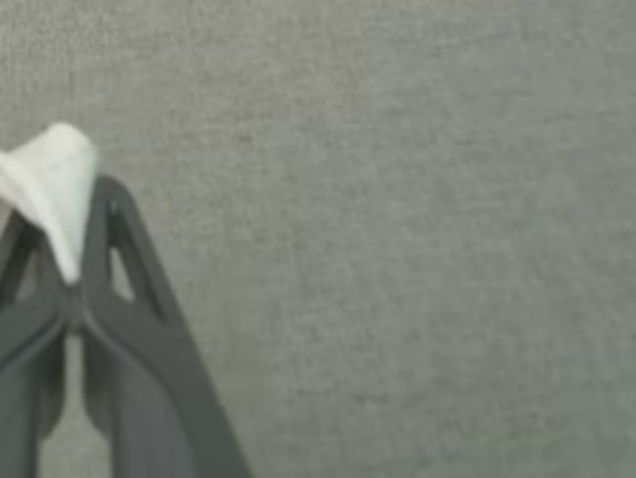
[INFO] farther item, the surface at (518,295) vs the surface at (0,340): surface at (518,295)
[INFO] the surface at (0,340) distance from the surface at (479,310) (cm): 14
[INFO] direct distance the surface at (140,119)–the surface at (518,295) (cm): 10
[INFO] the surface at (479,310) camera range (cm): 20
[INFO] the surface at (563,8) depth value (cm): 25
